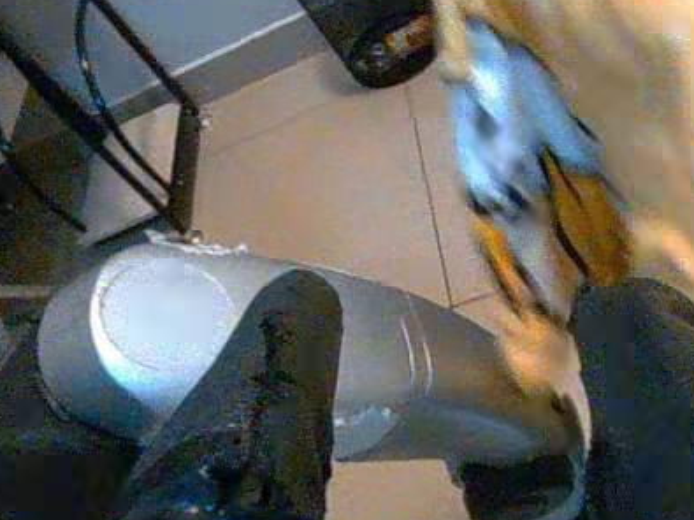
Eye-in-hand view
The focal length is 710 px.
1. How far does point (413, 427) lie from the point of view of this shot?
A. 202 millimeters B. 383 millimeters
B
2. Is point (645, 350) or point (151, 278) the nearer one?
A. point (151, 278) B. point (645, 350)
B
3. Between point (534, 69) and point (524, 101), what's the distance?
16 millimeters
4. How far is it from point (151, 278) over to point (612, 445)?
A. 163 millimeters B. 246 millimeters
B
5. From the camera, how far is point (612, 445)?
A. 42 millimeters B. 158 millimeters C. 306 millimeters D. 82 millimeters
D
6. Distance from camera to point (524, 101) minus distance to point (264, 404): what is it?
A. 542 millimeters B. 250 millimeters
B
